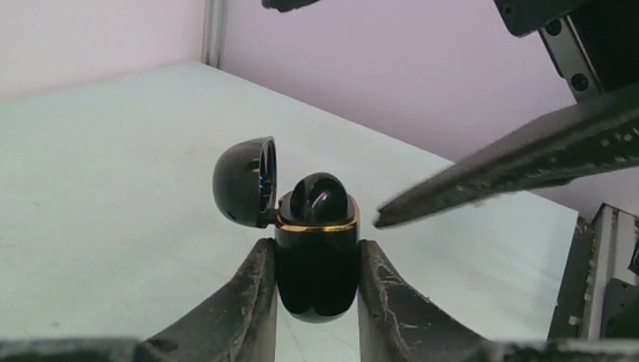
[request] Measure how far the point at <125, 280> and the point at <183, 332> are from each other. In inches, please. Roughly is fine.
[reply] 14 inches
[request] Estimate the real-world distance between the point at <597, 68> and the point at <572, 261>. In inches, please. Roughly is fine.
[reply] 19 inches
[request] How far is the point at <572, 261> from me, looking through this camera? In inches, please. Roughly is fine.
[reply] 23 inches
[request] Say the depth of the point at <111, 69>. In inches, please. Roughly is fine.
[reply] 31 inches
